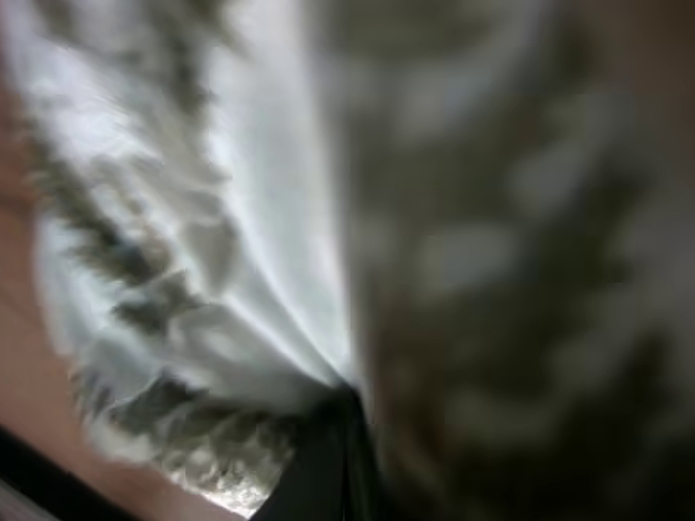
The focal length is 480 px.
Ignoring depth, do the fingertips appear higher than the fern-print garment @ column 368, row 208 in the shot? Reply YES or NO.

NO.

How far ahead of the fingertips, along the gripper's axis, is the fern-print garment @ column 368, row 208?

1.2 centimetres from the fingertips.

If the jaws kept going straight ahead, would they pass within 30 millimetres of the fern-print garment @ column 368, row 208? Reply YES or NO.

NO

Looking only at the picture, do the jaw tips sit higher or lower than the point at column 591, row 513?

In the picture, the jaw tips appear higher than the point at column 591, row 513.

